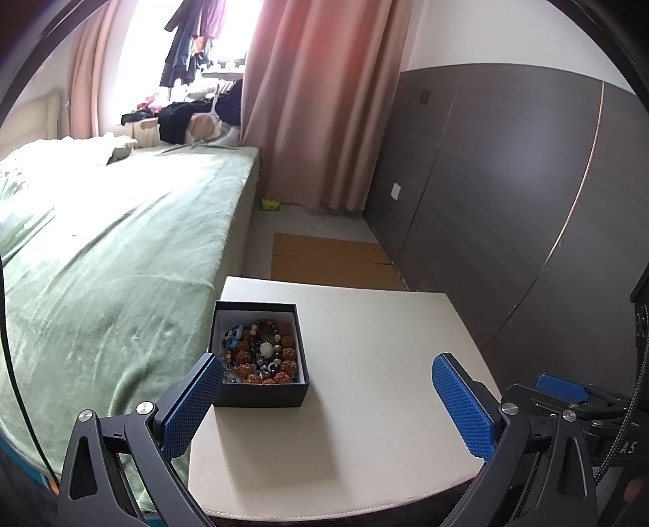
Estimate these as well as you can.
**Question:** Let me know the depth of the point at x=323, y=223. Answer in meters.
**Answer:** 1.621 meters

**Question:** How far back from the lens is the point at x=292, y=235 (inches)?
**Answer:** 55.9 inches

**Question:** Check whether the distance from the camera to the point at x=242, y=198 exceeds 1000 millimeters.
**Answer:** no

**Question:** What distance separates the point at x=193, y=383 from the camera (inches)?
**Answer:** 3.2 inches

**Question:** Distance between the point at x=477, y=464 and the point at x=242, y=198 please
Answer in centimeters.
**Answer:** 91.3 centimeters

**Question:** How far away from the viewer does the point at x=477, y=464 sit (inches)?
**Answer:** 8.2 inches

